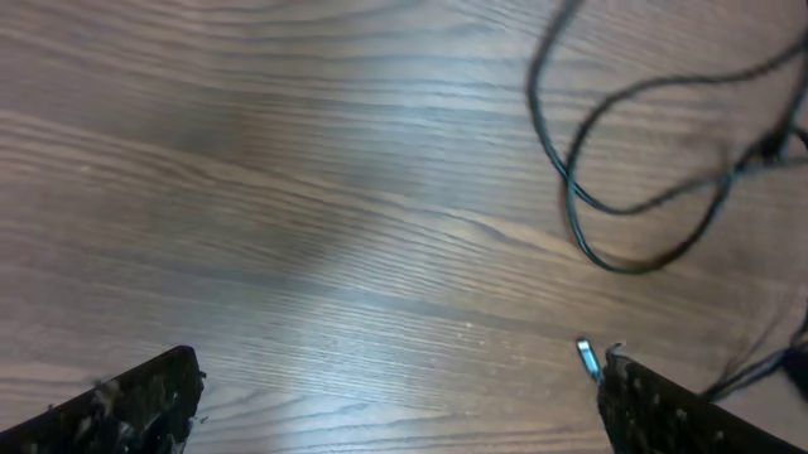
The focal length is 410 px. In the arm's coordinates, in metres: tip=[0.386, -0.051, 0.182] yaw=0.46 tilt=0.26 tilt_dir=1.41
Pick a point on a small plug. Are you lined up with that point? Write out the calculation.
Small plug: pixel (587, 357)
Going straight down, the gripper lands at: (360, 210)
Gap right in the picture ≈ 0.182 m
Gap up in the picture ≈ -0.127 m
Picture right, in the arm's axes = (cos(yaw), sin(yaw)) = (cos(0.46), sin(0.46)) = (0.896, 0.444)
Picture up, in the arm's axes = (-sin(yaw), cos(yaw)) = (-0.444, 0.896)
Move = gap right · picture right + gap up · picture up = 0.182 · (0.896, 0.444) + (-0.127) · (-0.444, 0.896) = (0.219, -0.033) m
New position = tip + move = (0.386, -0.051) + (0.219, -0.033) = (0.605, -0.084) m
Distance to move = √(0.219² + (-0.033)²) = 0.221 m
Lined up (within 0.02 m)? 0.221 ≥ 0.02, so no
